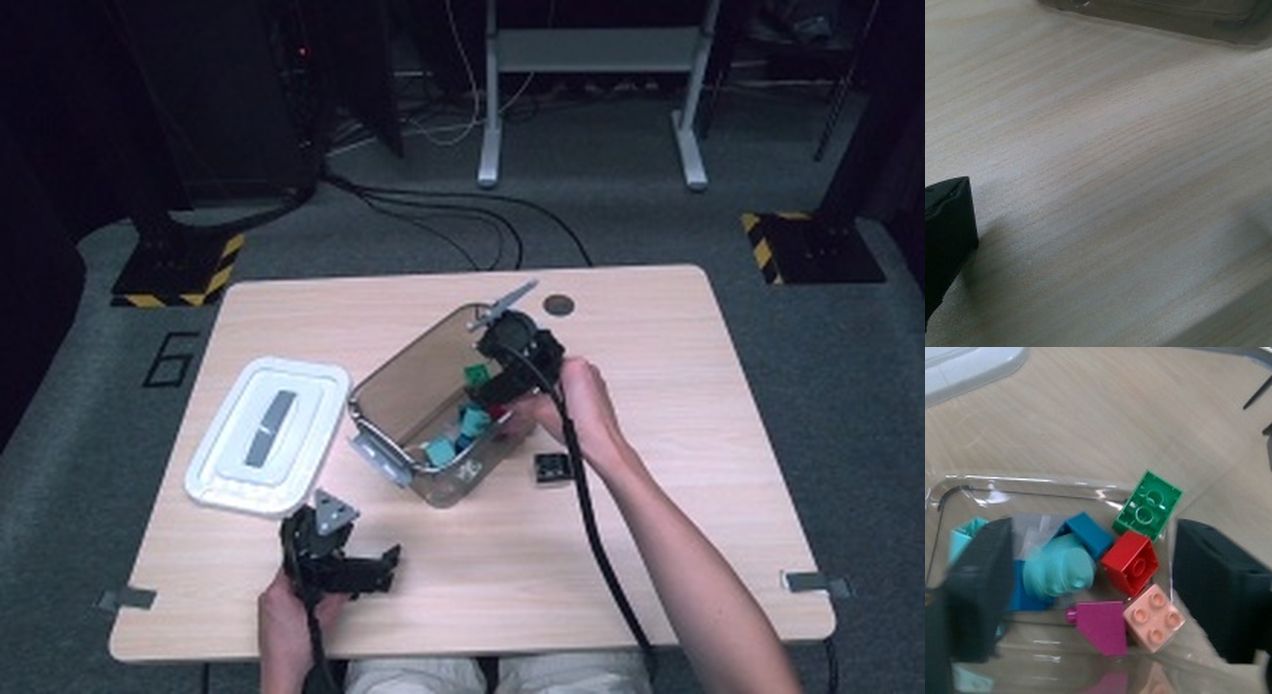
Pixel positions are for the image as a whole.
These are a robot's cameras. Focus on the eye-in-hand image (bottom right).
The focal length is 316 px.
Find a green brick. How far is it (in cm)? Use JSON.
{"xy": [1149, 503], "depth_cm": 22.9}
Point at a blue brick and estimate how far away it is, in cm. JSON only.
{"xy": [1089, 534], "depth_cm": 22.1}
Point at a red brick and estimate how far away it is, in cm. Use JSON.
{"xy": [1130, 561], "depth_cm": 20.3}
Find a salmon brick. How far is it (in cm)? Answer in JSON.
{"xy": [1154, 616], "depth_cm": 20.3}
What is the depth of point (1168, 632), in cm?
20.1
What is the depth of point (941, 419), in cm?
27.7
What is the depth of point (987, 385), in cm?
29.2
